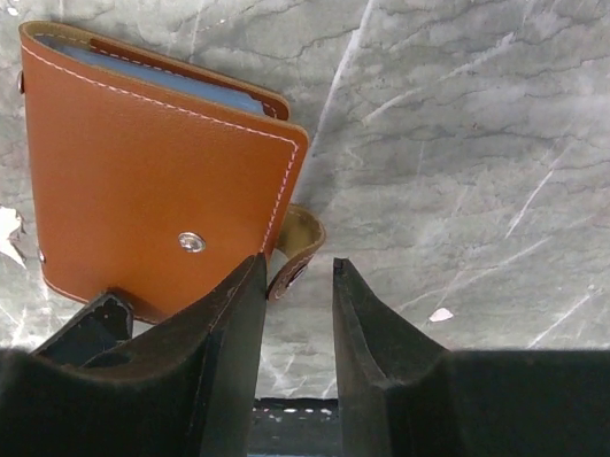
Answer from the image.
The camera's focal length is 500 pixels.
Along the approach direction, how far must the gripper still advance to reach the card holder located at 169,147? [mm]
17 mm

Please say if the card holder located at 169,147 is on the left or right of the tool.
Left

